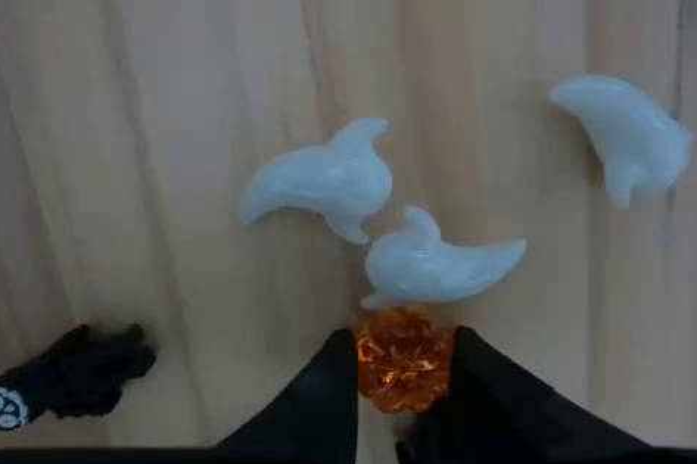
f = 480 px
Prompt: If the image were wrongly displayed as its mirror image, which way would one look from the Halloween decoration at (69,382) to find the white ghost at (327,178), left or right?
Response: Left.

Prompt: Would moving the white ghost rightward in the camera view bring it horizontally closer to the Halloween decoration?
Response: No.

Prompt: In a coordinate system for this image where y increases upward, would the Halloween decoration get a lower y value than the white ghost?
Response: Yes.

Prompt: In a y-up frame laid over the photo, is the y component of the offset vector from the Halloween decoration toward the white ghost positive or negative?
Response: Positive.

